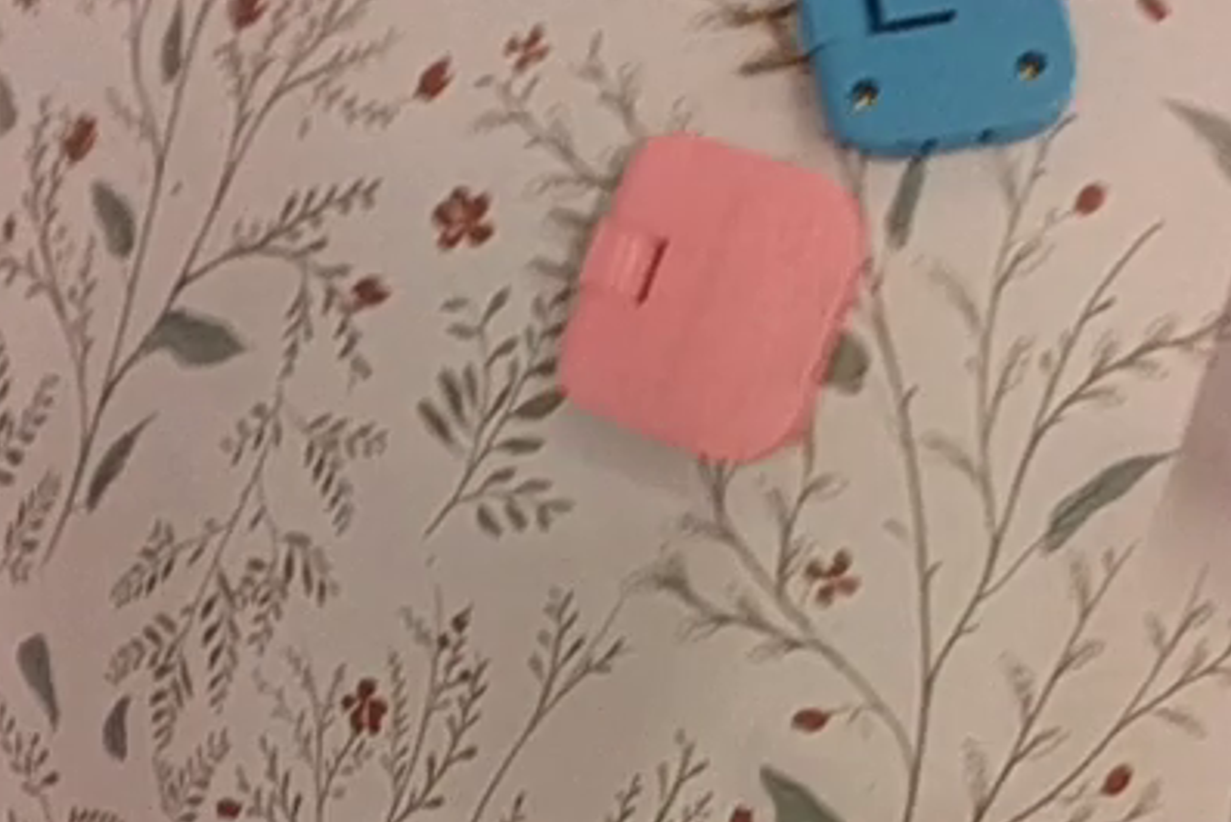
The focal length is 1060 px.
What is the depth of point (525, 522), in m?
0.249
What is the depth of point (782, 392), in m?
0.218
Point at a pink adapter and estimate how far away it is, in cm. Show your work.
Pixel: (724, 268)
Edges: (661, 439), (762, 158)
Span in pixels = √((762 − 661)² + (439 − 158)²) = 299 px
True span ≈ 6.3 cm
Depth = focal length × true span ÷ span in pixels = 1060 × 6.3 ÷ 299 = 22.3 cm
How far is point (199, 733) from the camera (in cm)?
27.7
